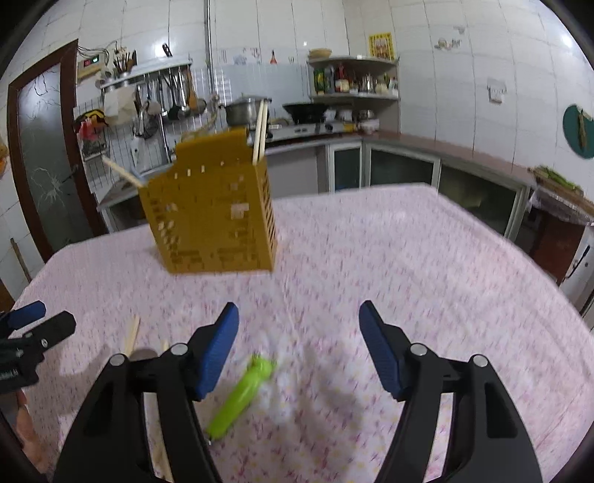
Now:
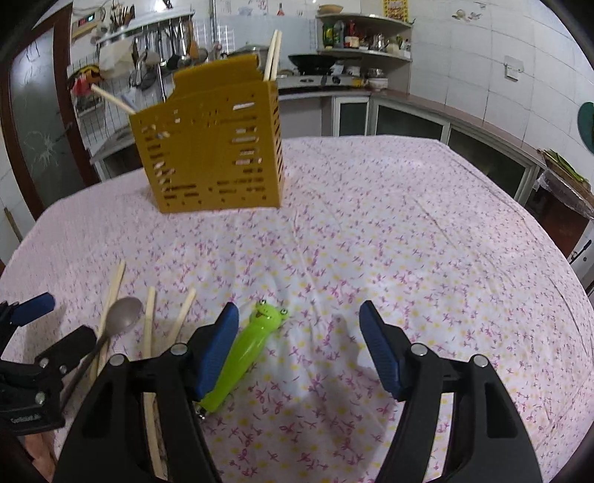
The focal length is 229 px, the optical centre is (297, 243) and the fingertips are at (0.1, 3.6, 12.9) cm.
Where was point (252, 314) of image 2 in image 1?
[249, 365]
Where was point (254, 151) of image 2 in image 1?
[248, 224]
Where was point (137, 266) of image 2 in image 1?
[150, 321]
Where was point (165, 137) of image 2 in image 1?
[171, 210]
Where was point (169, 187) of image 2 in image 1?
[175, 251]
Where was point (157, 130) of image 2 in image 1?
[164, 203]
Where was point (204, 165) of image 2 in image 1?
[205, 235]
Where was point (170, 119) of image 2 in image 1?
[174, 194]
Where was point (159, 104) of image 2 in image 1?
[163, 173]
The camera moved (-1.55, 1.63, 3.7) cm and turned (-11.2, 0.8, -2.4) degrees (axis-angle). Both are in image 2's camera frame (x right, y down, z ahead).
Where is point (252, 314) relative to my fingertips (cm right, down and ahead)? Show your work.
Same point in image 1: (249, 365)
Lens distortion: too large to triangulate
Depth by eye ≈ 14.7 cm
Right of the camera ≈ -3.0 cm
Down from the camera ≈ 4.8 cm
From the fingertips = (right, down, depth) - fingertips = (-3.0, 4.8, 14.7) - (0.1, 3.6, 12.9) = (-3.1, 1.2, 1.8) cm
Would closing now pinch that exact spot? maybe
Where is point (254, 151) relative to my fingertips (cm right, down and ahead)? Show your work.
Same point in image 1: (248, 224)
Lens distortion: too large to triangulate
Depth by eye ≈ 19.7 cm
Right of the camera ≈ -3.9 cm
Down from the camera ≈ -8.5 cm
From the fingertips = (right, down, depth) - fingertips = (-3.9, -8.5, 19.7) - (0.1, 3.6, 12.9) = (-4.0, -12.1, 6.8) cm
Would closing now pinch that exact spot? no
